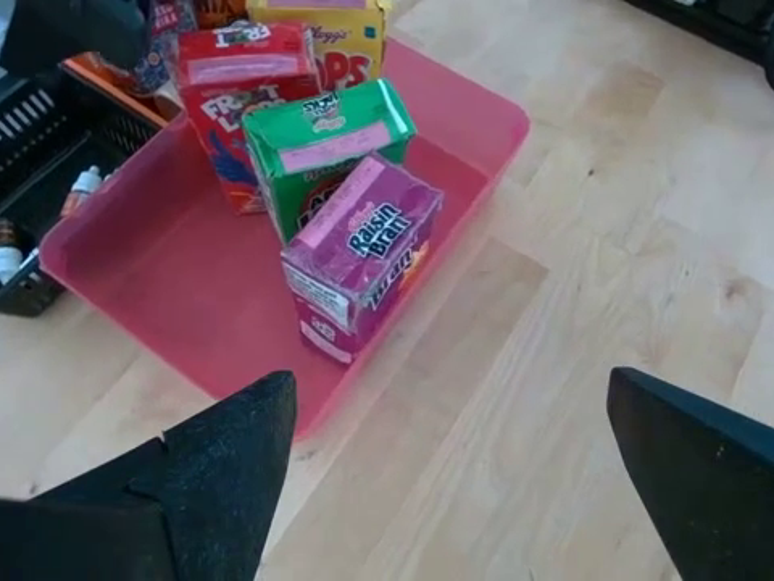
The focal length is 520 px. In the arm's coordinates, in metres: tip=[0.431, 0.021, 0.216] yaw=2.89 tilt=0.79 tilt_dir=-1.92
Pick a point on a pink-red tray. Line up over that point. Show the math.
Pink-red tray: at (171, 275)
Going straight down, the gripper lands at: (384, 483)
Gap right in the image ≈ -0.146 m
Gap up in the image ≈ 0.133 m
Image right, in the arm's axes = (cos(yaw), sin(yaw)) = (cos(2.89), sin(2.89)) = (-0.969, 0.249)
Image up, in the arm's axes = (-sin(yaw), cos(yaw)) = (-0.249, -0.969)
Move = gap right × image right + gap up × image up = -0.146 × (-0.969, 0.249) + 0.133 × (-0.249, -0.969) = (0.108, -0.165) m
New position = tip + move = (0.431, 0.021) + (0.108, -0.165) = (0.539, -0.144) m
Length of the move = √(0.108² + (-0.165)²) = 0.197 m
Already lined up (within 0.02 m)? 0.197 ≥ 0.02, so no
